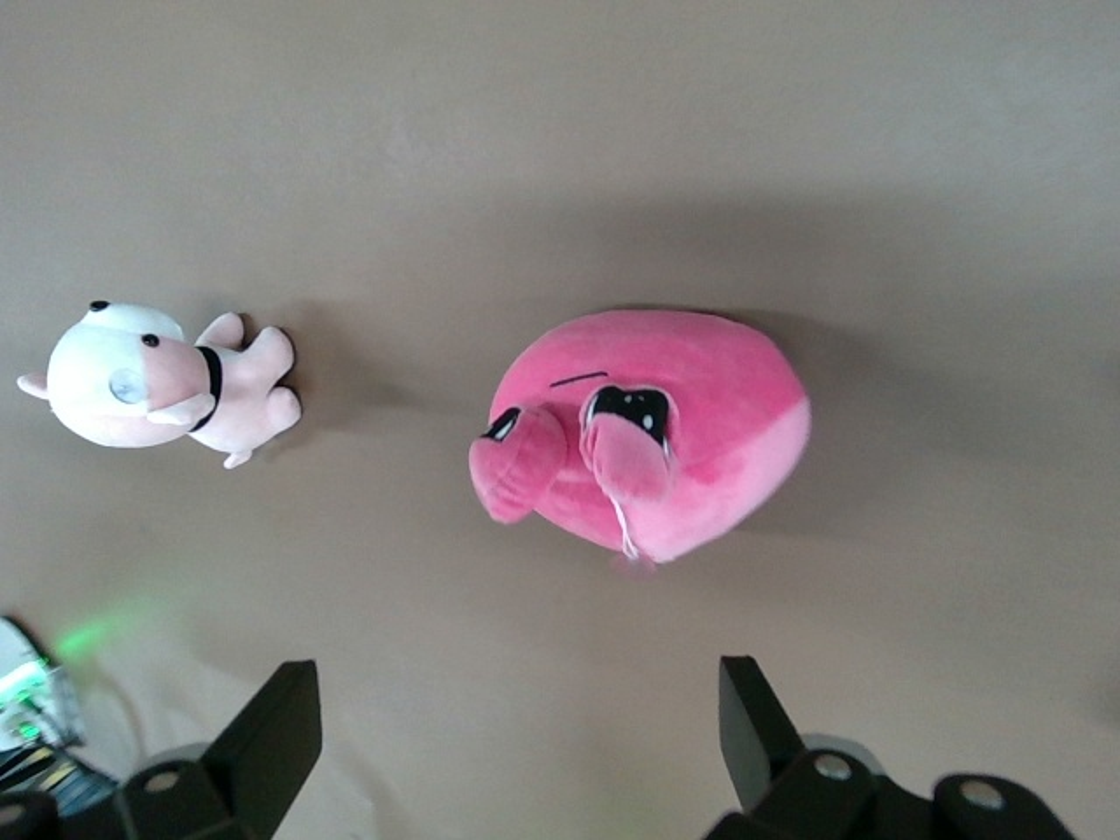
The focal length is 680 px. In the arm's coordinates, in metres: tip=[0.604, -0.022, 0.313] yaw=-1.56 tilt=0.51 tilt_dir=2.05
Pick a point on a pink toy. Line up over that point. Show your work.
Pink toy: at (648, 427)
Going straight down, the gripper lands at: (714, 428)
Offset right in the picture ≈ -0.020 m
Offset up in the picture ≈ 0.010 m
Picture right, in the arm's axes = (cos(yaw), sin(yaw)) = (cos(-1.56), sin(-1.56)) = (0.011, -1.000)
Picture up, in the arm's axes = (-sin(yaw), cos(yaw)) = (1.000, 0.011)
Move = offset right × picture right + offset up × picture up = -0.020 × (0.011, -1.000) + 0.010 × (1.000, 0.011) = (0.010, 0.020) m
Goal = tip + move = (0.604, -0.022) + (0.010, 0.020) = (0.614, -0.002) m
Length of the move = √(0.010² + 0.020²) = 0.022 m
Already lined up (within 0.02 m)? 0.022 ≥ 0.02, so no
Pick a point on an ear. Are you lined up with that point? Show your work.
Ear: at (193, 410)
Going straight down, the gripper lands at: (714, 428)
Offset right in the picture ≈ -0.371 m
Offset up in the picture ≈ -0.039 m (measured in the arm's xy plane; from this camera angle, the point appears above the landing spot)
Picture right, in the arm's axes = (cos(yaw), sin(yaw)) = (cos(-1.56), sin(-1.56)) = (0.011, -1.000)
Picture up, in the arm's axes = (-sin(yaw), cos(yaw)) = (1.000, 0.011)
Move = offset right × picture right + offset up × picture up = -0.371 × (0.011, -1.000) + (-0.039) × (1.000, 0.011) = (-0.043, 0.371) m
Goal = tip + move = (0.604, -0.022) + (-0.043, 0.371) = (0.561, 0.349) m
Length of the move = √((-0.043)² + 0.371²) = 0.373 m
Lined up (within 0.02 m)? 0.373 ≥ 0.02, so no
